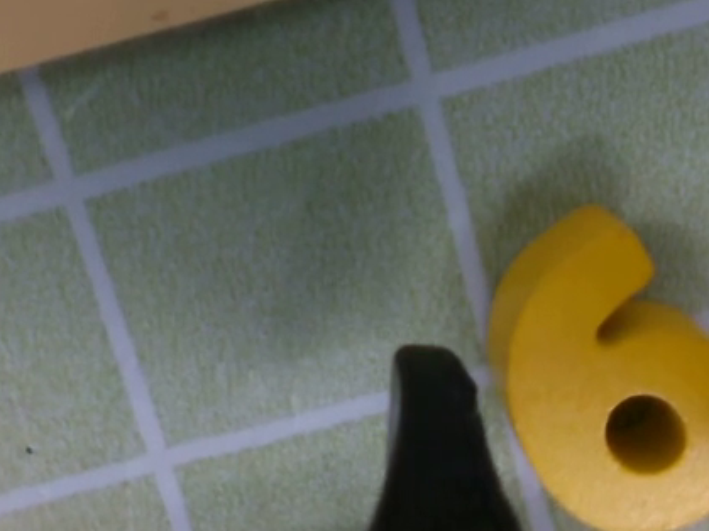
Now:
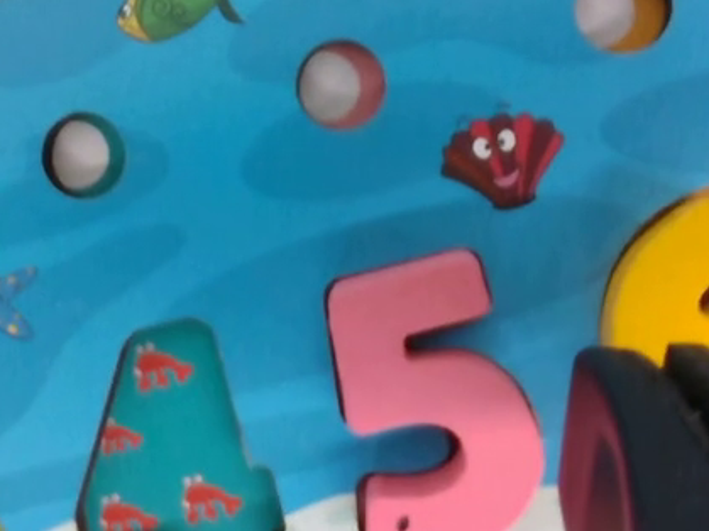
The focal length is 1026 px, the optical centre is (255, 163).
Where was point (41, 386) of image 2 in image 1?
out of view
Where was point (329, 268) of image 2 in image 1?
out of view
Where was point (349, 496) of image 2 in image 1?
out of view
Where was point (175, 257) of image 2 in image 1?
out of view
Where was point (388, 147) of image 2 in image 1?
out of view
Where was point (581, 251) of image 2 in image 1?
out of view
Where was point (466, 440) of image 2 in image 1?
out of view
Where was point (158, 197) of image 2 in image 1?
out of view
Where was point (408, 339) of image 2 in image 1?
out of view
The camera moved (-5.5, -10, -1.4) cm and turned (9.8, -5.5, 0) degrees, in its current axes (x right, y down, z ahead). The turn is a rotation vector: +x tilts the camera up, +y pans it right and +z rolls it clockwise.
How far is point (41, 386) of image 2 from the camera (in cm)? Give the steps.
Match in image 1: out of view, so can't triangulate
Depth by eye ≈ 15.2 cm
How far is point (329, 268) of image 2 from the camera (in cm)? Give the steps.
Match in image 1: out of view, so can't triangulate
Depth by eye ≈ 14.6 cm
